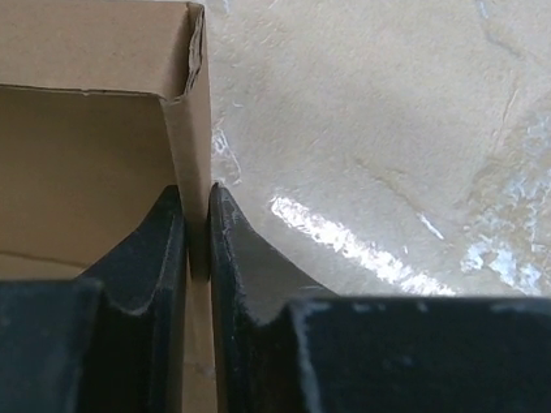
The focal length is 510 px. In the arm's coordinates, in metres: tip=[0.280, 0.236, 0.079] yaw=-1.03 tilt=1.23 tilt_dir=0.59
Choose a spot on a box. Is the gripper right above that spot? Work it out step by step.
Box: at (46, 115)
Where the gripper would land: (198, 197)
Offset right in the picture ≈ -0.037 m
Offset up in the picture ≈ 0.018 m
Picture right, in the arm's axes = (cos(yaw), sin(yaw)) = (cos(-1.03), sin(-1.03)) = (0.515, -0.857)
Picture up, in the arm's axes = (-sin(yaw), cos(yaw)) = (0.857, 0.515)
Move = offset right × picture right + offset up × picture up = -0.037 × (0.515, -0.857) + 0.018 × (0.857, 0.515) = (-0.004, 0.041) m
Goal = tip + move = (0.280, 0.236) + (-0.004, 0.041) = (0.276, 0.277) m
Distance to move = √((-0.004)² + 0.041²) = 0.041 m
Lined up (within 0.02 m)? 0.041 ≥ 0.02, so no
